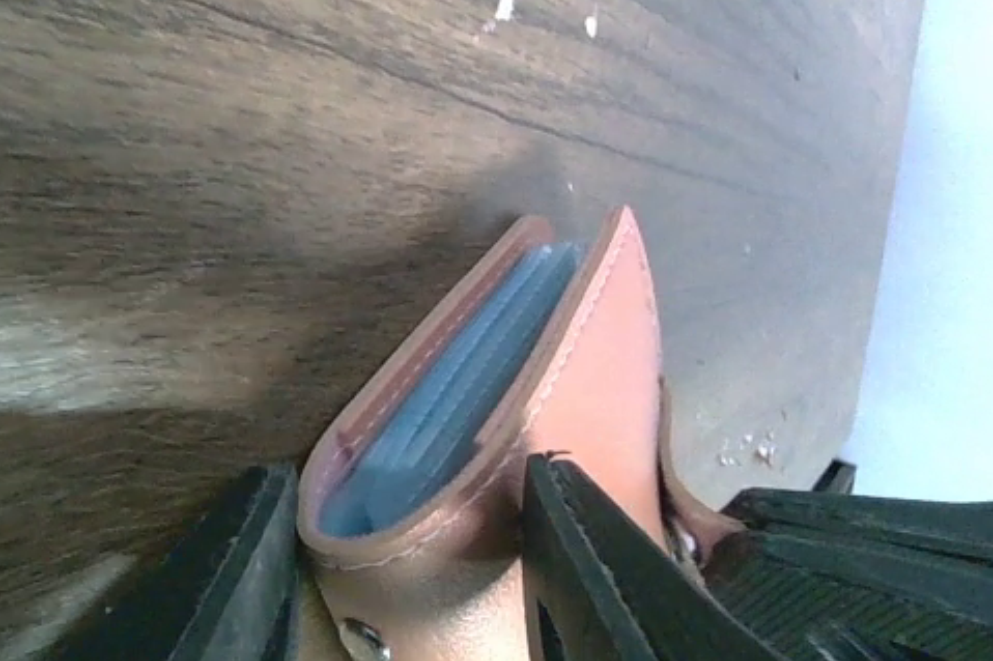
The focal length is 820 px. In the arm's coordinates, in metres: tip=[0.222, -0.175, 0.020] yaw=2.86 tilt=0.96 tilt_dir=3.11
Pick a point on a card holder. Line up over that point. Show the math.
Card holder: pixel (533, 359)
Going straight down, the gripper lands at: (411, 512)
Gap right in the image ≈ 0.020 m
Gap up in the image ≈ 0.014 m
Image right, in the arm's axes = (cos(yaw), sin(yaw)) = (cos(2.86), sin(2.86)) = (-0.961, 0.278)
Image up, in the arm's axes = (-sin(yaw), cos(yaw)) = (-0.278, -0.961)
Move = gap right × image right + gap up × image up = 0.020 × (-0.961, 0.278) + 0.014 × (-0.278, -0.961) = (-0.023, -0.008) m
New position = tip + move = (0.222, -0.175) + (-0.023, -0.008) = (0.199, -0.183) m
Distance to move = √((-0.023)² + (-0.008)²) = 0.024 m
Lined up to begin with (within 0.02 m)? 0.024 ≥ 0.02, so no
